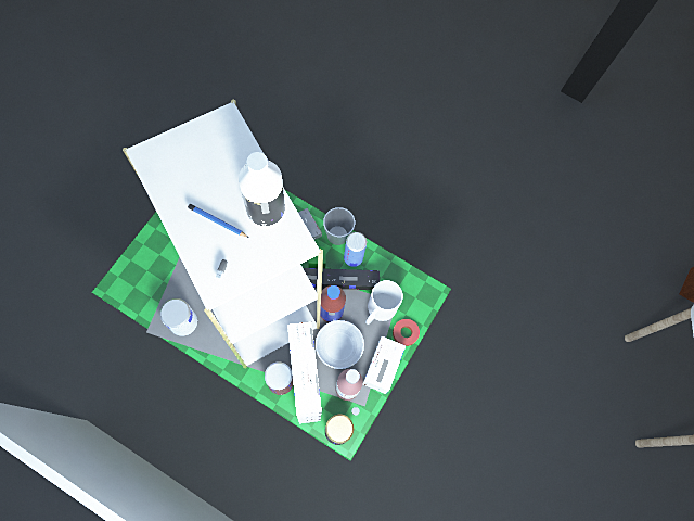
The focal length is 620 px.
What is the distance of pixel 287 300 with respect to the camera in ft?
4.371

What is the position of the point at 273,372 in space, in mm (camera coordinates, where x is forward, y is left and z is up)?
(1465, 174, -267)

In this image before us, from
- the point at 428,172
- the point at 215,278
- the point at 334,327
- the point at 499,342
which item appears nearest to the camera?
the point at 215,278

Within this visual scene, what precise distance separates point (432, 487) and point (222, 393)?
0.797 m

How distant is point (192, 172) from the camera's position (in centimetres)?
108.9

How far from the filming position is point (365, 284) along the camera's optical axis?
1636 mm

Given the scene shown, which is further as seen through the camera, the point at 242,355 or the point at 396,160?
the point at 396,160

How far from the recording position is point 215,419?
2.148 m

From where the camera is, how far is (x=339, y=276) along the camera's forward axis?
5.379 feet

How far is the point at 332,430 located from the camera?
1431 mm

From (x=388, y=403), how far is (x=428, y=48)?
1531 millimetres

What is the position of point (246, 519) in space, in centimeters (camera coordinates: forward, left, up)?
(205.2, 33.4, -86.2)

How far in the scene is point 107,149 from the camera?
2.454m

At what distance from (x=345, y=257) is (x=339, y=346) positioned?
0.238 m

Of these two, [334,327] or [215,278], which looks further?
[334,327]

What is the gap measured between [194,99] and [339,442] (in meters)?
1.678

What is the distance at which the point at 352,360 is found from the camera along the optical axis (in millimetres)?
1586
